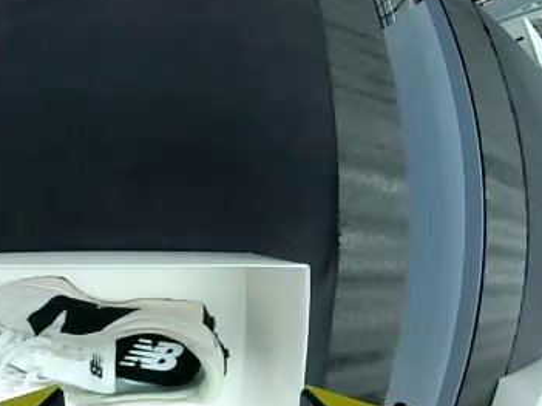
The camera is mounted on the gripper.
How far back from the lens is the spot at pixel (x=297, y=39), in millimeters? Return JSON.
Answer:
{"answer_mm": 419}
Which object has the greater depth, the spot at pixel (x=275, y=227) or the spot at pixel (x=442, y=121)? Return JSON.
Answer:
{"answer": "spot at pixel (x=442, y=121)"}
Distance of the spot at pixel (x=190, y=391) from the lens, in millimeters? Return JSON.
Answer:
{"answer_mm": 250}
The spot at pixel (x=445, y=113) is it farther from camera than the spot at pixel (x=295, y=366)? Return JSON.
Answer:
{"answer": true}
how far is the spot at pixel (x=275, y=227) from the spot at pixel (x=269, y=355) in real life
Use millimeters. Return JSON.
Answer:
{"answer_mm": 146}
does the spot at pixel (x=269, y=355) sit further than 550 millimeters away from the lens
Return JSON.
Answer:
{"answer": false}
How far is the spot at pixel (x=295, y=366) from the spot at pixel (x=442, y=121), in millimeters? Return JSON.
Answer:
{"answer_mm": 537}
